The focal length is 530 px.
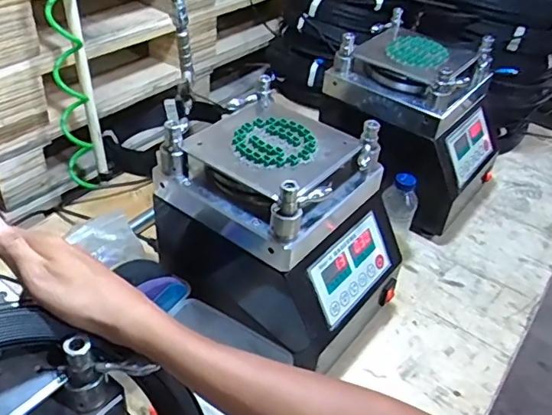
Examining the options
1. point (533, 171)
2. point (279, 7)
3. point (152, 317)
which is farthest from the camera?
point (279, 7)

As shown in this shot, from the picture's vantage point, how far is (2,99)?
86.7cm

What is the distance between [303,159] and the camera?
64.6cm

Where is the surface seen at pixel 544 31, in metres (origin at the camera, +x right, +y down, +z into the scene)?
(0.490, -0.320, 0.972)

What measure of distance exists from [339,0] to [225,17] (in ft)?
1.299

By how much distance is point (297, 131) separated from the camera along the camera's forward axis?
0.687m

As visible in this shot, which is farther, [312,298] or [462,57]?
[462,57]

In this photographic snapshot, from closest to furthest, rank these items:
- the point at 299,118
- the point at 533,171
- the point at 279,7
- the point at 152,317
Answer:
the point at 152,317 → the point at 299,118 → the point at 533,171 → the point at 279,7

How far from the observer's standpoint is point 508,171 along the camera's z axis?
115.2 centimetres

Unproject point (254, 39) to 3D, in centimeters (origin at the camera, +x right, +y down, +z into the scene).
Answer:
(-5.3, -42.4, 134.6)

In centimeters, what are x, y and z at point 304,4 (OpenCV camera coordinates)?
(6.6, -46.4, 122.2)

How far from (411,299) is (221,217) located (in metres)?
0.385

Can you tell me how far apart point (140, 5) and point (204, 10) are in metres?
0.143

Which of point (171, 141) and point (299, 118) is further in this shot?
point (299, 118)

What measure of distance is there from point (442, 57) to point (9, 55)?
71.3cm

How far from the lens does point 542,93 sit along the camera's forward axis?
112.1 centimetres

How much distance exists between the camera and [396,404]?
1.253 feet

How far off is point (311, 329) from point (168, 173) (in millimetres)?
260

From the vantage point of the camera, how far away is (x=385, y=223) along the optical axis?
74.6 centimetres

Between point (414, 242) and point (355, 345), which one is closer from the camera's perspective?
point (355, 345)

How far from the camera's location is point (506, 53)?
3.410 feet

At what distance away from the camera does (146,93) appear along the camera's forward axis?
113.8cm

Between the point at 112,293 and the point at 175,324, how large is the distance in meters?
0.053
